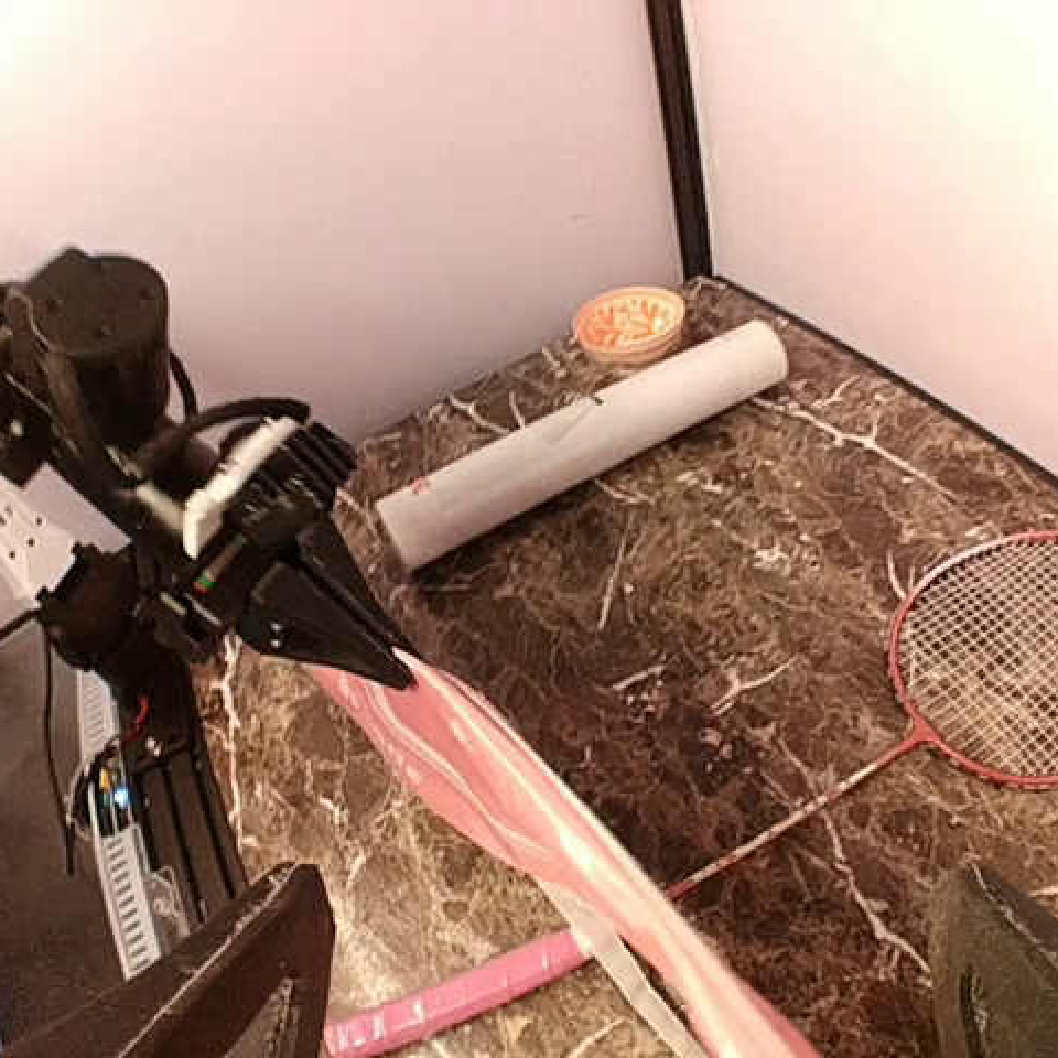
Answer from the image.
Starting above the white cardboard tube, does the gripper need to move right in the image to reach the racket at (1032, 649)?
yes
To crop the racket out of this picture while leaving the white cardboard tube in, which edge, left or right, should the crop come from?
right
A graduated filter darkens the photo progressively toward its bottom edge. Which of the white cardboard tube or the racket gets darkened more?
the racket
